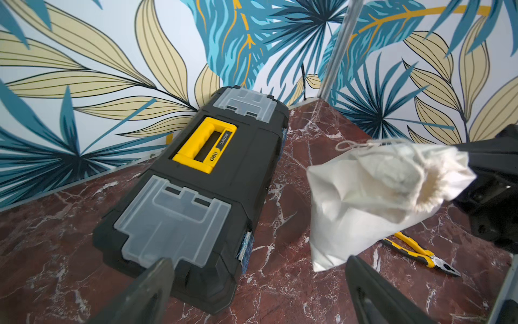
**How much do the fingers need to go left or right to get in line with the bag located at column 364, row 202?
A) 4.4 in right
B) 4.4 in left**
A) 4.4 in right

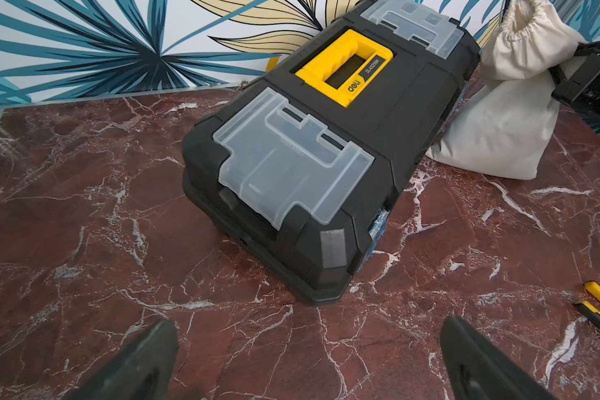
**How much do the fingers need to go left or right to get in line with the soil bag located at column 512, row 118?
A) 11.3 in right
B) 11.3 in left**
A) 11.3 in right

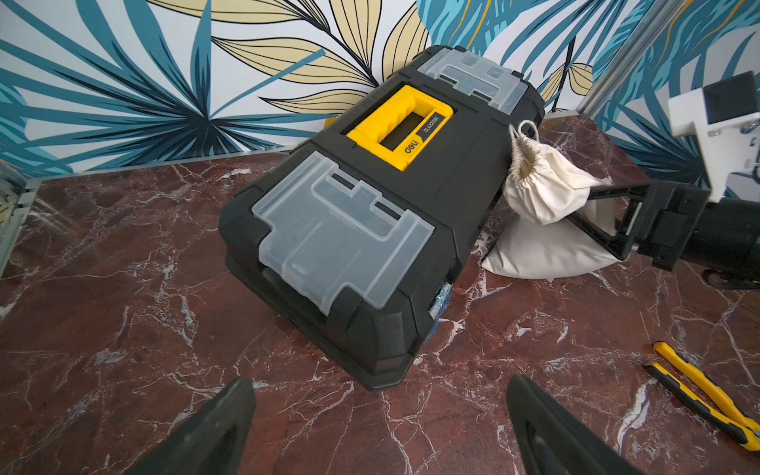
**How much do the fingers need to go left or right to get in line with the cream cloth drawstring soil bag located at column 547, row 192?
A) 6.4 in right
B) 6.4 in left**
A) 6.4 in right

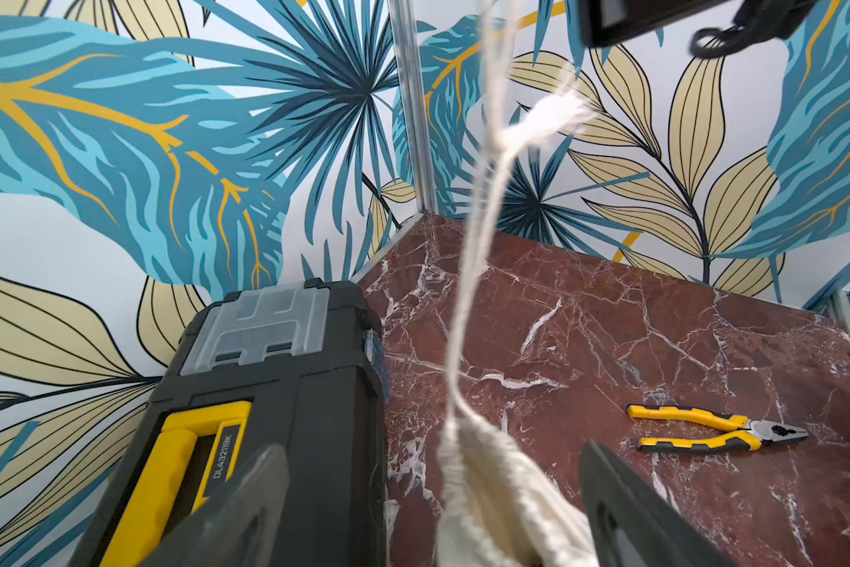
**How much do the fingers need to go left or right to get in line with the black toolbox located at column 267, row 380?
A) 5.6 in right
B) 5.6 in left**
B) 5.6 in left

